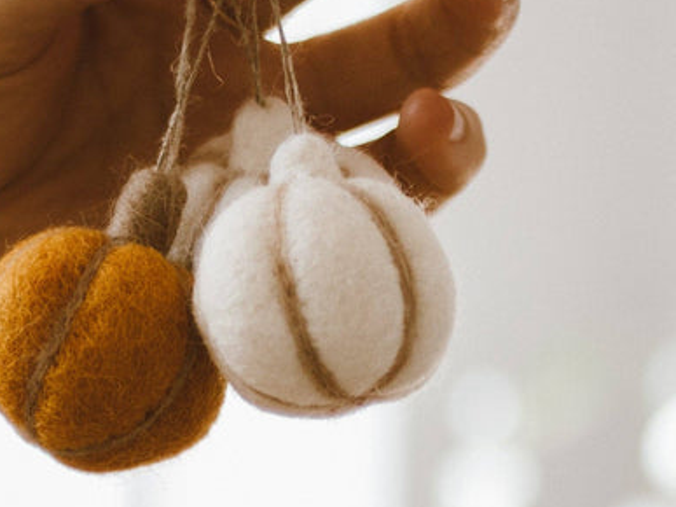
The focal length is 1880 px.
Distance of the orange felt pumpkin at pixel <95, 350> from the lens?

29.6 centimetres.

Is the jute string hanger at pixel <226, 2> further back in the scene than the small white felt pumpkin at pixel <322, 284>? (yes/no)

Yes.

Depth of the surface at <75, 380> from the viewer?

29.6 centimetres.

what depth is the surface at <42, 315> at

29.7 centimetres.

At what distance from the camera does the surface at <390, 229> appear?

29.8 centimetres.

